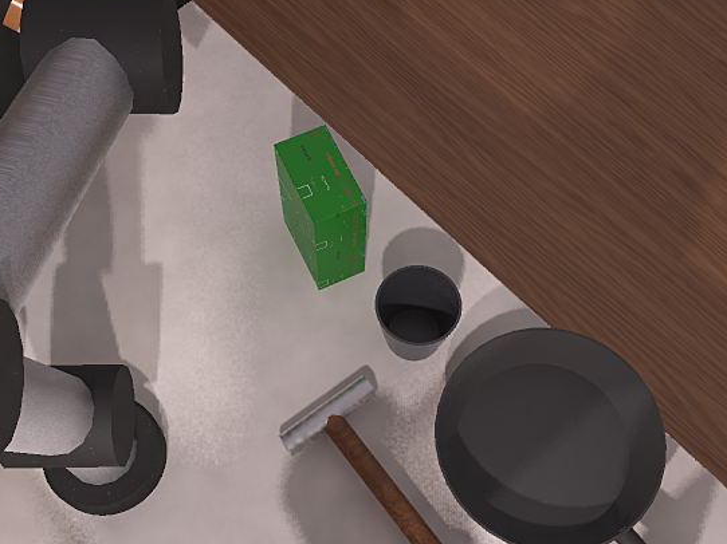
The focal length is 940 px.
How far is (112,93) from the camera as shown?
67.7cm

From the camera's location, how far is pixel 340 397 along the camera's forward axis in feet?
3.275

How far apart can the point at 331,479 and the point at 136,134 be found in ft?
1.593

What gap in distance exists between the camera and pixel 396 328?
105.4 cm

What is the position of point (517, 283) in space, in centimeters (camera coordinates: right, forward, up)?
(31.5, 192.6, -2.3)

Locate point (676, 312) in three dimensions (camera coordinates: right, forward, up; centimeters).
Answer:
(63.7, 190.4, -8.3)

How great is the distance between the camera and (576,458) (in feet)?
3.265

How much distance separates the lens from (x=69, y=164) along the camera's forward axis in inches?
24.79

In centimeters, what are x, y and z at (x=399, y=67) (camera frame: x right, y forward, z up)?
(8.1, 214.3, 46.0)

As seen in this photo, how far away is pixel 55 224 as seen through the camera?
61.5cm

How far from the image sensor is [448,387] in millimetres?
985

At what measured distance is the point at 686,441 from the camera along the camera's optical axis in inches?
70.57

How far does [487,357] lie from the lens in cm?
101.4

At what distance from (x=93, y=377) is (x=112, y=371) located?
0.016m
